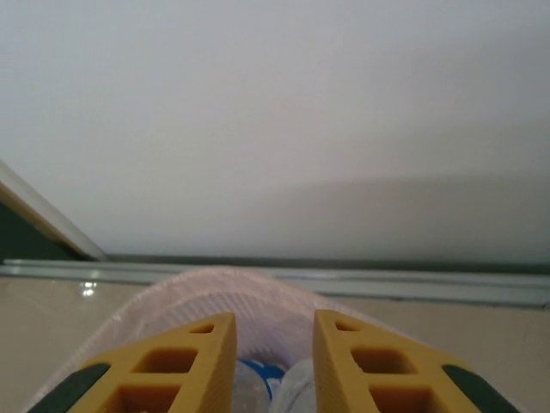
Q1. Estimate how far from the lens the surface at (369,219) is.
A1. 50 cm

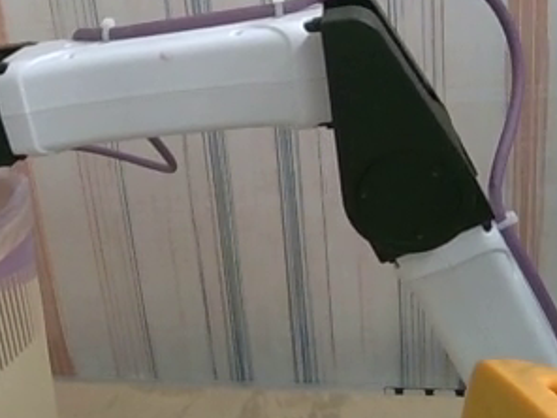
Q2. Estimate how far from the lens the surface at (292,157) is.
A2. 76 cm

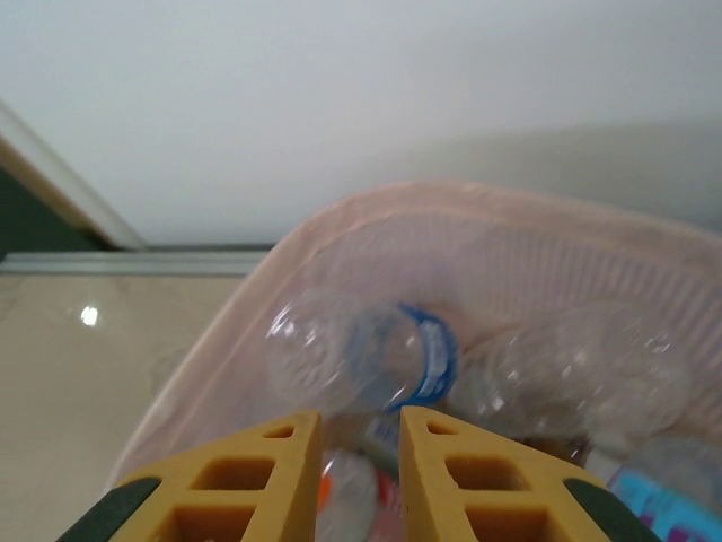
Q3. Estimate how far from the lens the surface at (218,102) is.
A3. 51 cm

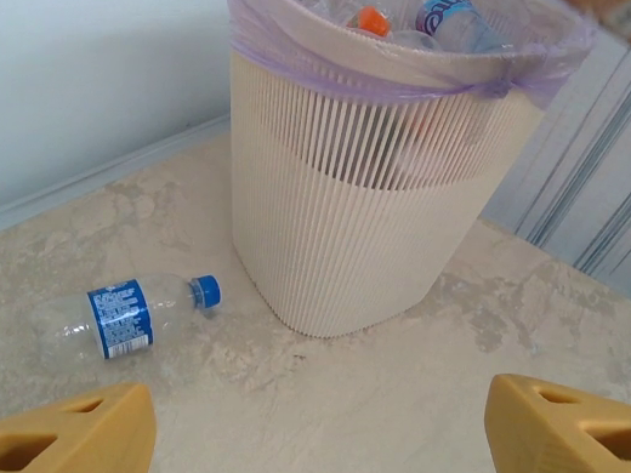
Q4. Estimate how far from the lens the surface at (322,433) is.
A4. 40 cm

